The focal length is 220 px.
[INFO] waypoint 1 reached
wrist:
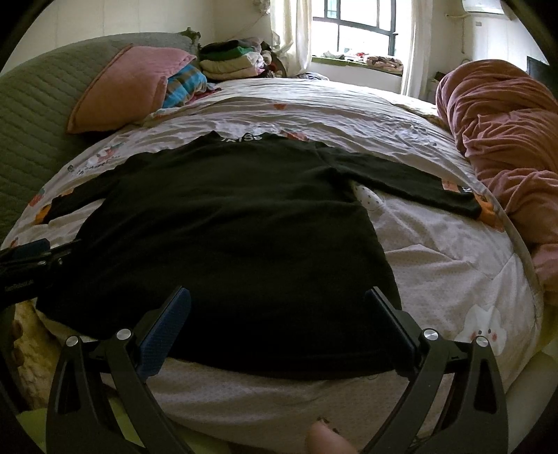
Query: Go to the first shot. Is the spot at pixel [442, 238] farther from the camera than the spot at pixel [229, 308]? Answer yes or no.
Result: Yes
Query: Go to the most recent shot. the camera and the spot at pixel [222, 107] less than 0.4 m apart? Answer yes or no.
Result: No
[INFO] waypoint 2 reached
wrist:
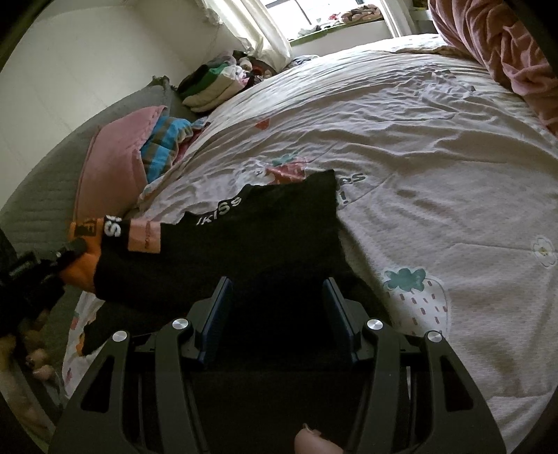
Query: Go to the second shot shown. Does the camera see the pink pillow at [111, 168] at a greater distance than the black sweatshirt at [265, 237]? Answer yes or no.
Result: Yes
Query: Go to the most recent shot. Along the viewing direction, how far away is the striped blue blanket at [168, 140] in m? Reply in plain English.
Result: The camera is 0.76 m from the striped blue blanket at [168, 140].
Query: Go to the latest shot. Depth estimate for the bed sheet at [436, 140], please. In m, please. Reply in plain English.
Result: About 0.20 m from the camera.
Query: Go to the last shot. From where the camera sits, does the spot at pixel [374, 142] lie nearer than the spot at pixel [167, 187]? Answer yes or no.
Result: Yes
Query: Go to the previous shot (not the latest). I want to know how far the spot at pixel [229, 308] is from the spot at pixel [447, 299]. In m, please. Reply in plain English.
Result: 0.22 m or so.
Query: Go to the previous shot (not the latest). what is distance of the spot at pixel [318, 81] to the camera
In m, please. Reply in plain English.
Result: Around 1.35 m.
